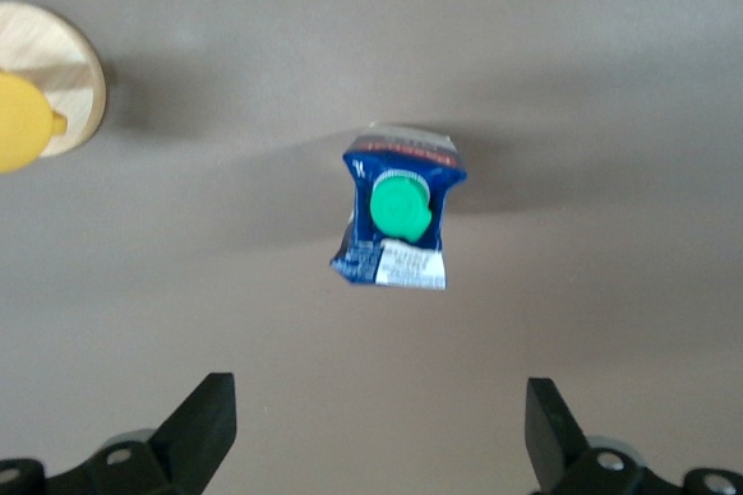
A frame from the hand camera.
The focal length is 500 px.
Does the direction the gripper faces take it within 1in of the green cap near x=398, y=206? No.
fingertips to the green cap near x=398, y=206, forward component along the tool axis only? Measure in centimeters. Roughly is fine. Roughly 10cm.
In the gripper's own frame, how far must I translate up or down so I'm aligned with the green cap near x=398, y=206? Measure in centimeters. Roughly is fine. 6cm up.
